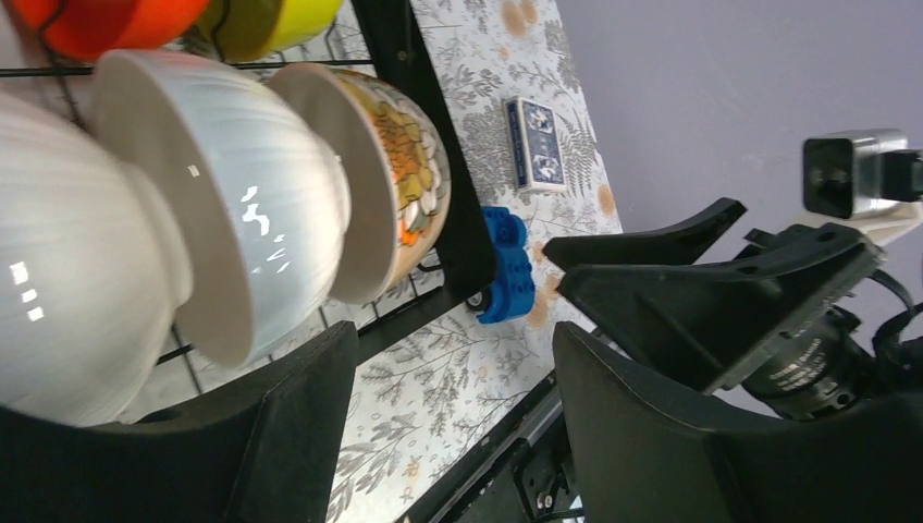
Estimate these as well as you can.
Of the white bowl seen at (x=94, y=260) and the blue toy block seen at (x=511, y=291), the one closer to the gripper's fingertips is the white bowl.
